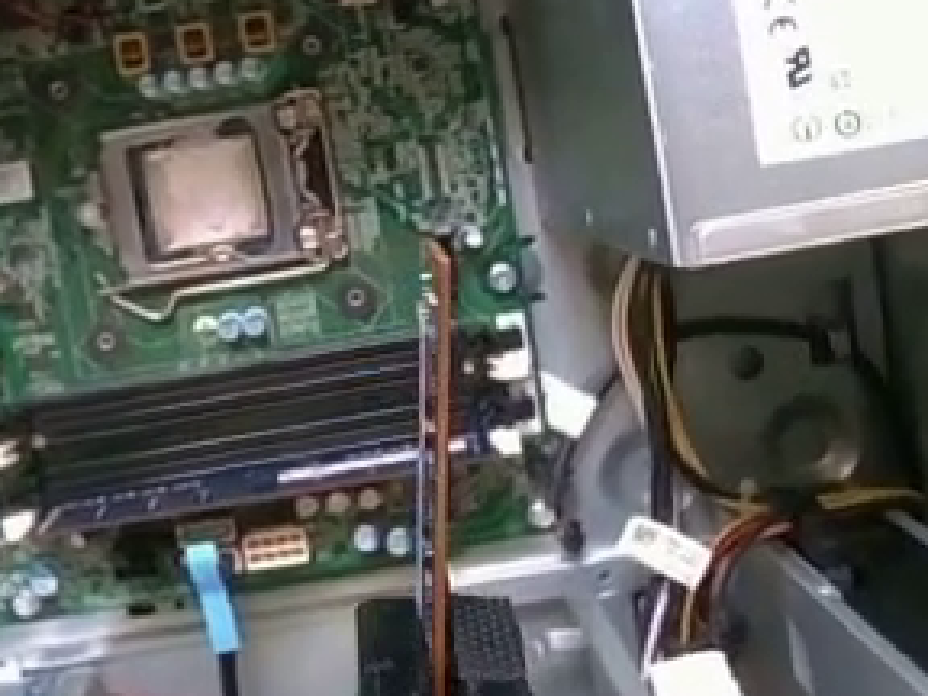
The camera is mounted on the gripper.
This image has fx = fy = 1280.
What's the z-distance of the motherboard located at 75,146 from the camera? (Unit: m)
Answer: 0.376 meters from the camera.
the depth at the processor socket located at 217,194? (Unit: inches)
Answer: 14.6 inches or so.
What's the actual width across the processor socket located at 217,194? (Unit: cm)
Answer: Somewhere near 6.7 centimeters.
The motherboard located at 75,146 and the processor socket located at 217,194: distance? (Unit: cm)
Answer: It comes to 4.5 centimeters.
